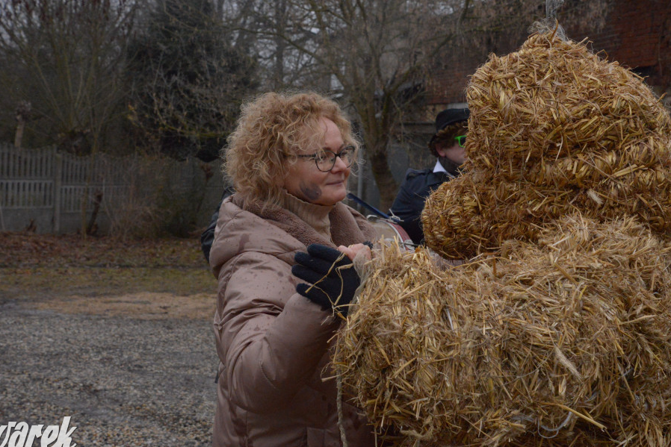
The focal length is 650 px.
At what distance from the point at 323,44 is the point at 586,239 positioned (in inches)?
427

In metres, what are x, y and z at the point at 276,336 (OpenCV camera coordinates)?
(-0.14, 0.27, 1.54)

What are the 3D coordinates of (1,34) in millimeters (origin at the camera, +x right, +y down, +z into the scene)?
(-8577, -4861, 16646)

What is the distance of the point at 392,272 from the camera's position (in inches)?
58.1

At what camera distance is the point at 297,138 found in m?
2.10

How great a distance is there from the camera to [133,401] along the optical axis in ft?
17.4

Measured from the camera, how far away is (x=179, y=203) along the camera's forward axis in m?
16.4

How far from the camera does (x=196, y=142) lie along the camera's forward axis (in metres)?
17.0

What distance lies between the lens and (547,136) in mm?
1753

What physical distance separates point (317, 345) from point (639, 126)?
1.03 meters

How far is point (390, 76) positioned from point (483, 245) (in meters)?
11.1

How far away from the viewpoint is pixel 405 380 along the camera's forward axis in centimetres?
132

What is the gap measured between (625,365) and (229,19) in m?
13.4

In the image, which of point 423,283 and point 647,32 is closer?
point 423,283

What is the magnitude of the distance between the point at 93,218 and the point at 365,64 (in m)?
7.89

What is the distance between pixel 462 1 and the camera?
11.1m

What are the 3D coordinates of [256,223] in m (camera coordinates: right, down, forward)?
(-0.24, 0.00, 2.00)

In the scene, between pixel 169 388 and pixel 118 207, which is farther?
pixel 118 207

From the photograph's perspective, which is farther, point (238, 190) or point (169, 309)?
point (169, 309)

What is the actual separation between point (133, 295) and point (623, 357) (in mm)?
9201

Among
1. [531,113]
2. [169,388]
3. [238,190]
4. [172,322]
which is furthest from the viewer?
[172,322]

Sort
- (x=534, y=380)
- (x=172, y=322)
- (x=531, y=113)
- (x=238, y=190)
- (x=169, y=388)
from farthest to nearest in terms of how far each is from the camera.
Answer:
(x=172, y=322)
(x=169, y=388)
(x=238, y=190)
(x=531, y=113)
(x=534, y=380)

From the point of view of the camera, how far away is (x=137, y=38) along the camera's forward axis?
17566mm
